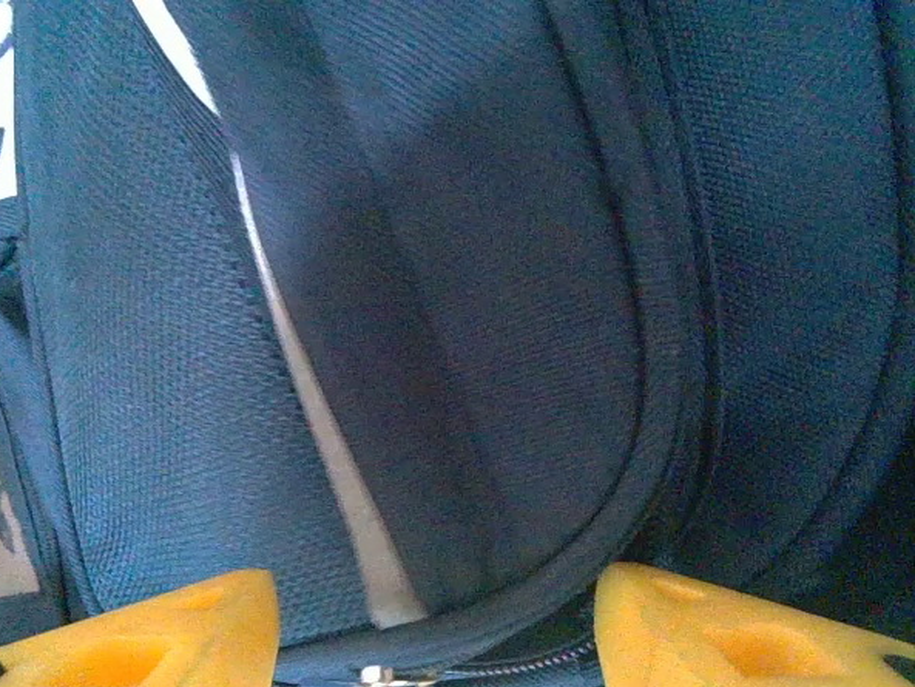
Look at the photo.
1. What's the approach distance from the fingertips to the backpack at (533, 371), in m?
0.019 metres
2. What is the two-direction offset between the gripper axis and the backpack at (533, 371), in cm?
Right 1.6 centimetres / up 3.0 centimetres
